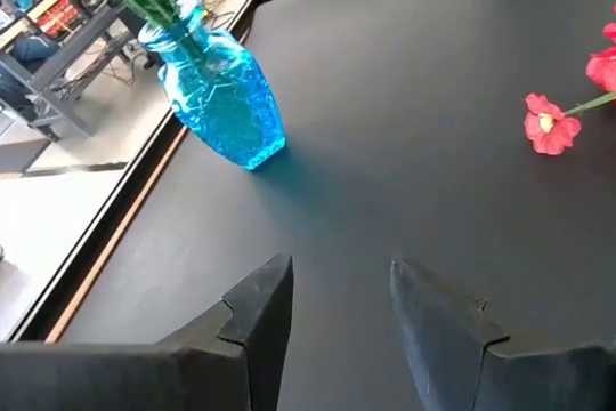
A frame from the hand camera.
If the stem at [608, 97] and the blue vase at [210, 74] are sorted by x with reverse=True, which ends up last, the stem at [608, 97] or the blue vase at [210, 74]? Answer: The blue vase
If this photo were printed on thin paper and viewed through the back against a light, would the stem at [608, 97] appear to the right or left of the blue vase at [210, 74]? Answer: Left
